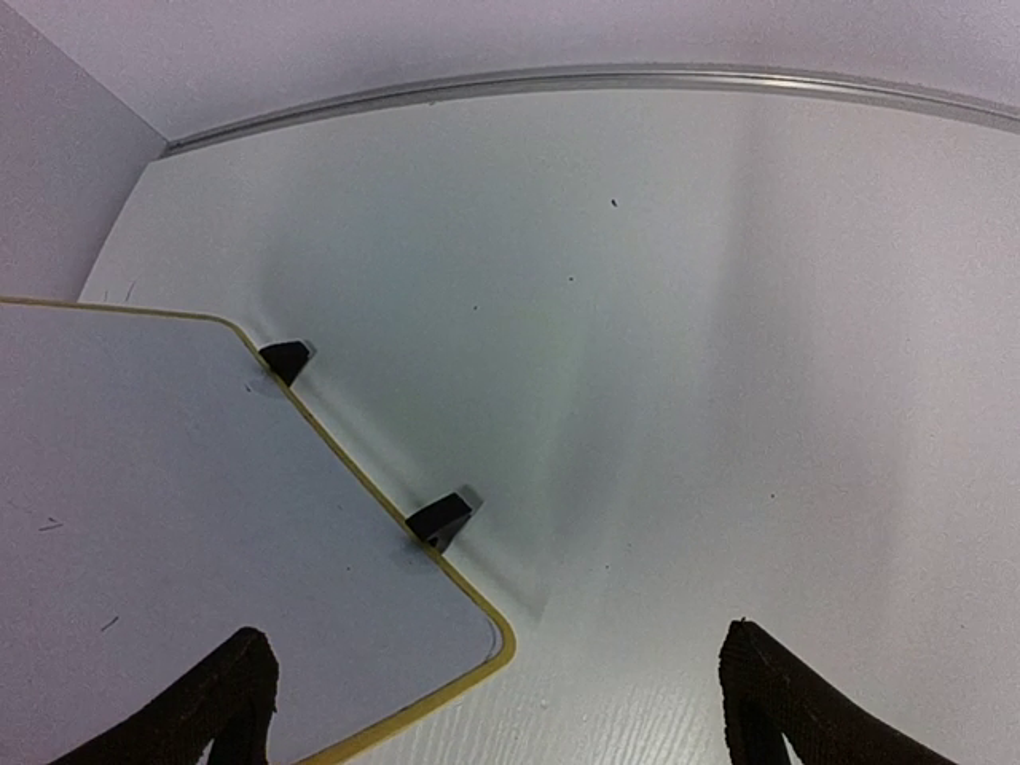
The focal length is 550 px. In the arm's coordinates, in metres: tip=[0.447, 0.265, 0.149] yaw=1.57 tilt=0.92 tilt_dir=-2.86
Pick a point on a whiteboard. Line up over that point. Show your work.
Whiteboard: pixel (179, 510)
Spot straight below the gripper: (623, 624)
Gap right in the image ≈ -0.158 m
Gap up in the image ≈ 0.041 m
Image right, in the arm's axes = (cos(yaw), sin(yaw)) = (cos(1.57), sin(1.57)) = (0.001, 1.000)
Image up, in the arm's axes = (-sin(yaw), cos(yaw)) = (-1.000, 0.001)
Move = gap right × image right + gap up × image up = -0.158 × (0.001, 1.000) + 0.041 × (-1.000, 0.001) = (-0.041, -0.158) m
New position = tip + move = (0.447, 0.265) + (-0.041, -0.158) = (0.406, 0.107) m
Distance to move = √((-0.041)² + (-0.158)²) = 0.163 m
Lined up before moving (within 0.02 m)? 0.163 ≥ 0.02, so no
